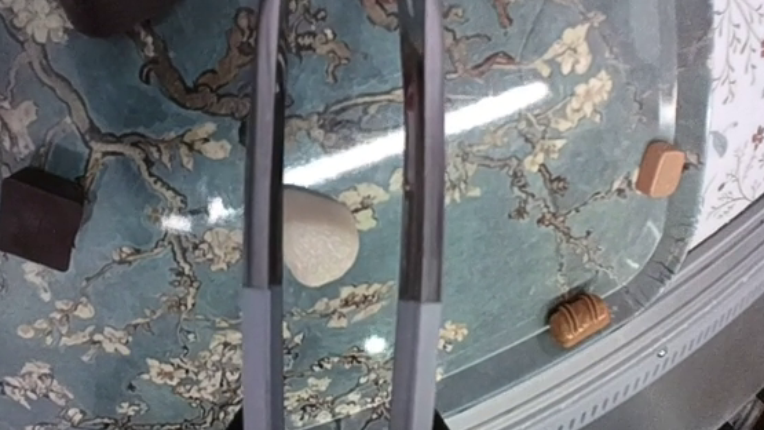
After going 8 centimeters forward, am I still short of the dark cube at pixel x=40, y=204? Write 1 for yes and 0 for no.

0

The floral tray at pixel x=77, y=390 — depth (cm)?

17.6

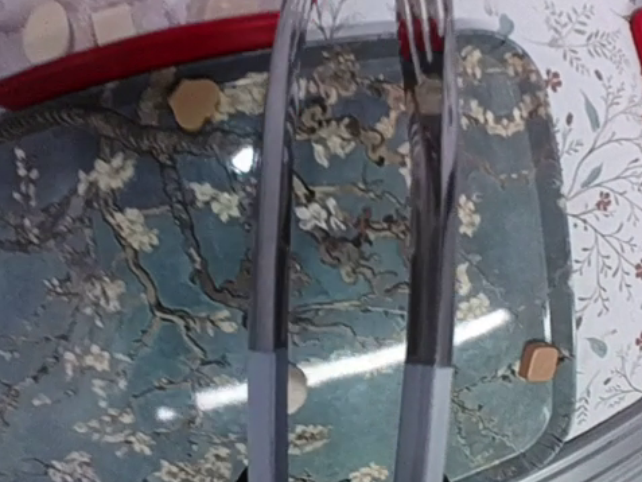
After going 21 centimeters forward, am I still short of the tray at pixel x=80, y=404? Write 1 for yes and 0 for no.

0

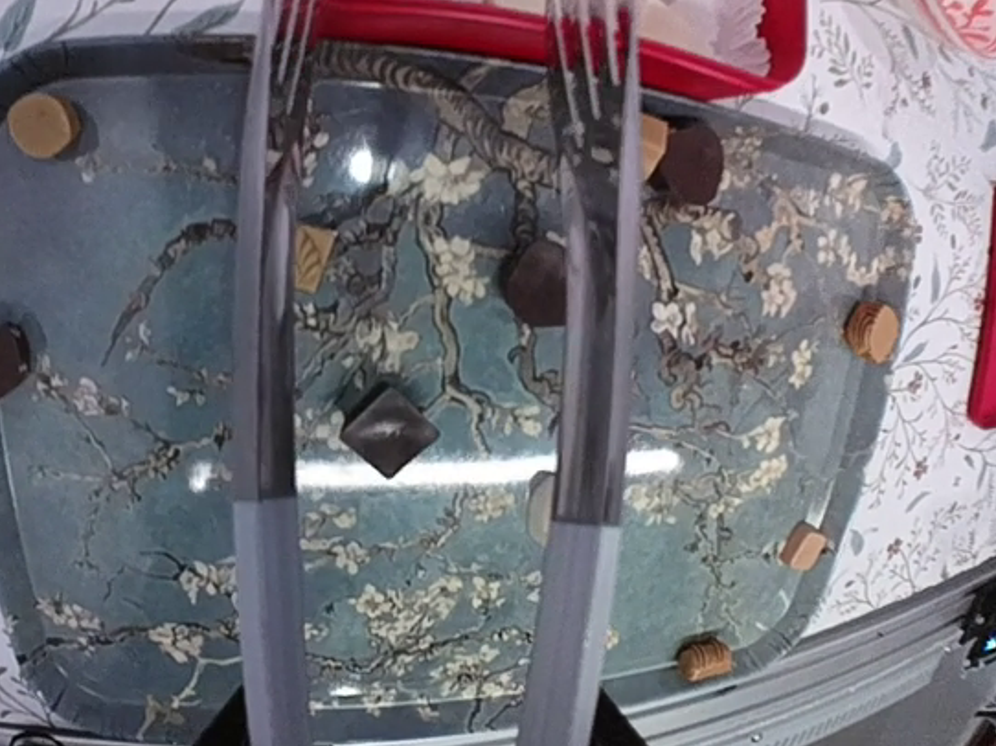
After going 30 centimeters forward, am I still short of the red box at pixel x=368, y=17? Write 1 for yes and 0 for no.

0

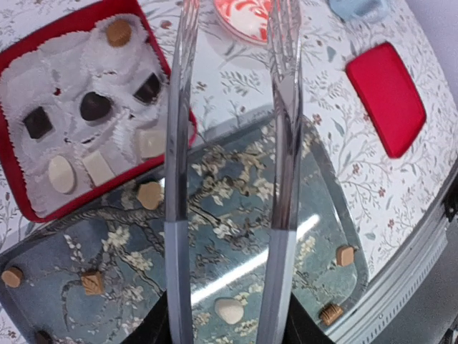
After going 40 centimeters forward, am I still short of the red box at pixel x=80, y=21? Write 1 for yes and 0 for no.

0

